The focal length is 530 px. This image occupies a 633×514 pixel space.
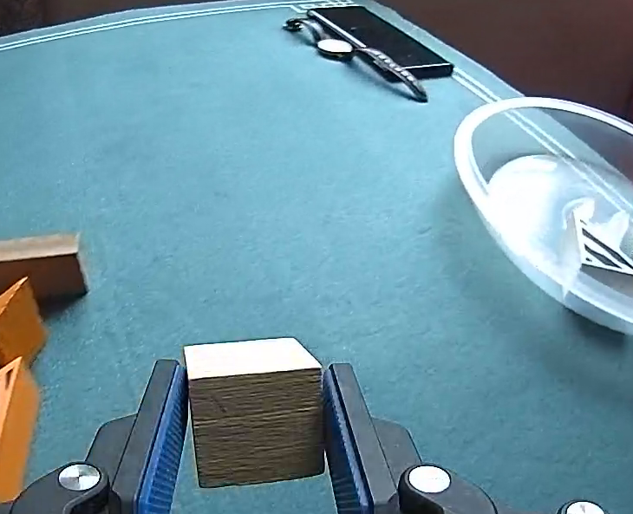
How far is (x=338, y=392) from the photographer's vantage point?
107 millimetres

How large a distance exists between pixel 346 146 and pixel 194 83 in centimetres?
13.9

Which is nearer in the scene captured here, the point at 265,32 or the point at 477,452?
the point at 477,452

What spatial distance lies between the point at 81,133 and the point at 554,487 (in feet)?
1.157

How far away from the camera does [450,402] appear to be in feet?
0.728

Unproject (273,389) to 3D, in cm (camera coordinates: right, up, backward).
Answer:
(-0.8, -2.7, -10.7)

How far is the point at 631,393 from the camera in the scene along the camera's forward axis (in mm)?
232

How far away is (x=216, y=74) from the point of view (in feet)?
1.361

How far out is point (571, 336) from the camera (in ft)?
0.839

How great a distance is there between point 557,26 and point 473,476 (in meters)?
0.749

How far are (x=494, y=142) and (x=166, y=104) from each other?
24.1 cm

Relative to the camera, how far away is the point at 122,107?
0.367 m

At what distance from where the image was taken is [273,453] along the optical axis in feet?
0.356

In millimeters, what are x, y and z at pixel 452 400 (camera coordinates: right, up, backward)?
(60, -63, -223)

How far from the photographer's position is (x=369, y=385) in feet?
0.738

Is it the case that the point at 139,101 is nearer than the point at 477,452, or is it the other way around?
the point at 477,452

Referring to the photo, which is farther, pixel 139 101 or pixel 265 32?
pixel 265 32

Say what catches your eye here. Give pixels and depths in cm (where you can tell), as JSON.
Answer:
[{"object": "pale wooden cube", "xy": [256, 413], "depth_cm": 10.7}, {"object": "brown block", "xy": [26, 266]}, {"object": "clear bowl", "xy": [510, 136]}]
